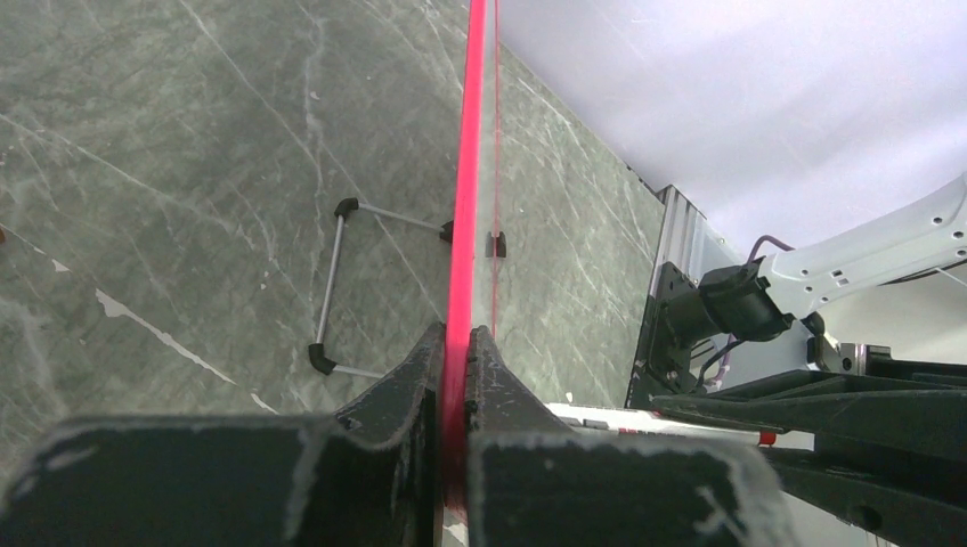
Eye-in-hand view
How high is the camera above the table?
Approx. 35.5 centimetres.

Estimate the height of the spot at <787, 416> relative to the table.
Approx. 26.4 centimetres.

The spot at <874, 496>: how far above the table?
Approx. 28.2 centimetres.

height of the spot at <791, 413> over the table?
Approx. 26.6 centimetres.

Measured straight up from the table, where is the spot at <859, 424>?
Approx. 28.6 centimetres.

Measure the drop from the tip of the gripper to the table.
Approx. 23.7 centimetres.

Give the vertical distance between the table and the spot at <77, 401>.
Approx. 0.0 centimetres.

